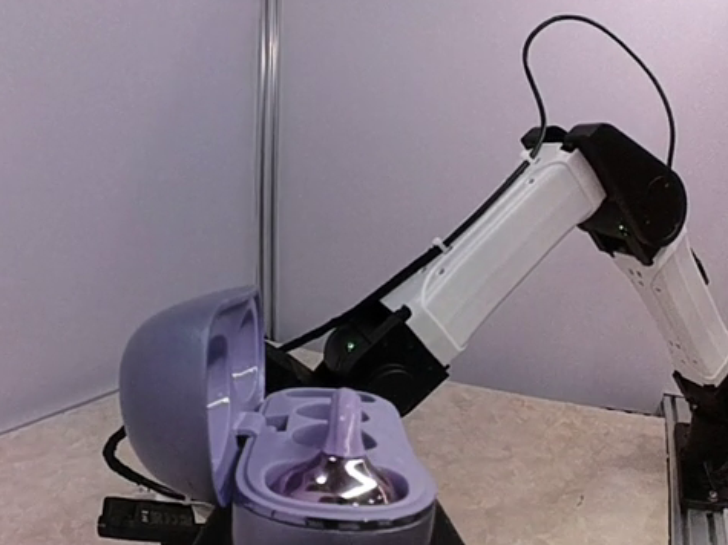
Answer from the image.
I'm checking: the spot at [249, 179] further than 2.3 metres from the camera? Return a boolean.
False
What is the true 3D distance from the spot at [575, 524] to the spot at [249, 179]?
That's roughly 0.78 metres.
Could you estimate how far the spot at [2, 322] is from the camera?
Depth: 0.56 metres.
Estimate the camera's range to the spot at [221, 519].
The spot at [221, 519] sits about 0.08 metres away.
